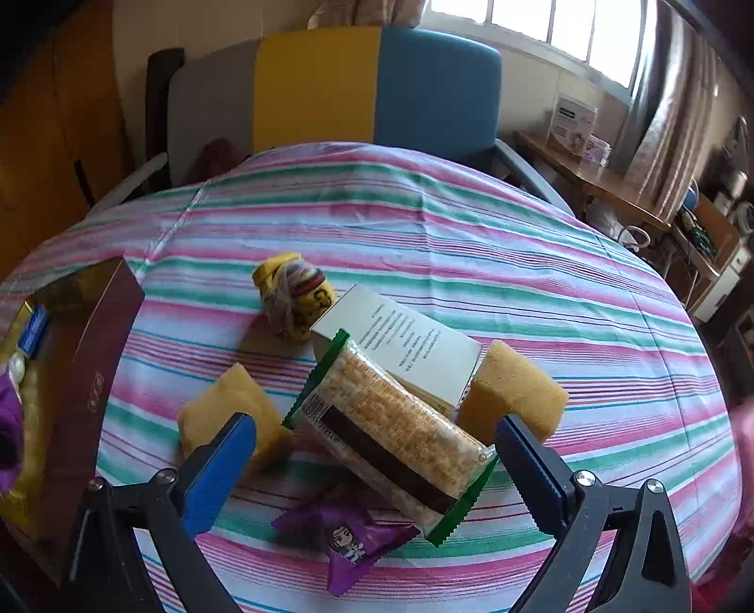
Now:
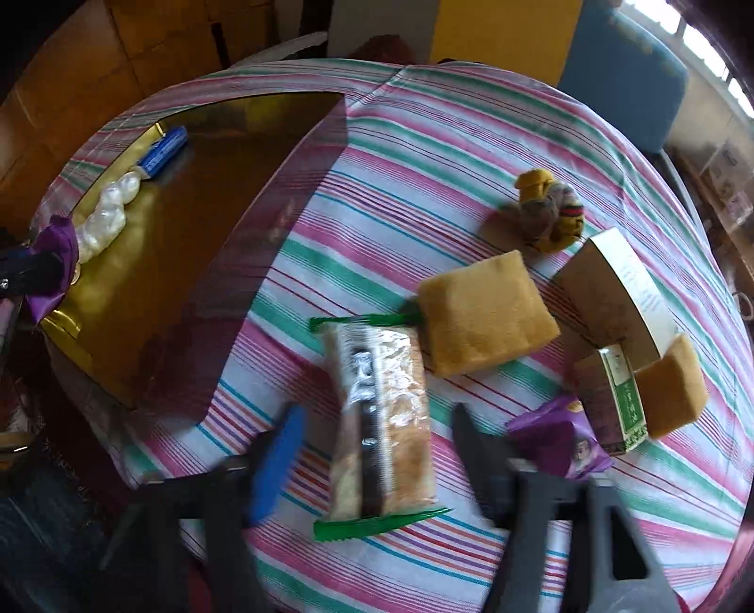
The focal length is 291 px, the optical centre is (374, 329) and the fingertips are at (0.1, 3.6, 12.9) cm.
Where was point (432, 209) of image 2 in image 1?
[202, 339]
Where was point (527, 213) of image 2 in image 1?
[270, 308]
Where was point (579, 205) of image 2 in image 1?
[312, 275]
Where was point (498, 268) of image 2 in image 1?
[221, 388]
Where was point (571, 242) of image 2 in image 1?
[321, 317]
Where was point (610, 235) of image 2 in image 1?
[350, 296]
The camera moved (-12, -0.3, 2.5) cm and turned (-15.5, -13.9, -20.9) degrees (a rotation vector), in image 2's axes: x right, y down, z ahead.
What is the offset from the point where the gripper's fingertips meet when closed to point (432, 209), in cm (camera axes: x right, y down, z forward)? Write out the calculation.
Same point in image 1: (202, 339)
Lens distortion: too large to triangulate
Depth by eye ≈ 20.6 cm
Right of the camera ≈ 4.4 cm
Down from the camera ≈ -9.2 cm
Offset = (right, down, depth) - fingertips = (4.4, -9.2, 20.6) - (0.1, 3.6, 12.9) = (4.3, -12.8, 7.7) cm
Between the fingers? no
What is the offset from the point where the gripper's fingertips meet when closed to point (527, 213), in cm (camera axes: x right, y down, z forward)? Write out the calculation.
Same point in image 1: (270, 308)
Lens distortion: too large to triangulate
Depth by eye ≈ 17.8 cm
Right of the camera ≈ 11.1 cm
Down from the camera ≈ -8.4 cm
Offset = (right, down, depth) - fingertips = (11.1, -8.4, 17.8) - (0.1, 3.6, 12.9) = (11.0, -12.0, 4.9) cm
Between the fingers? no
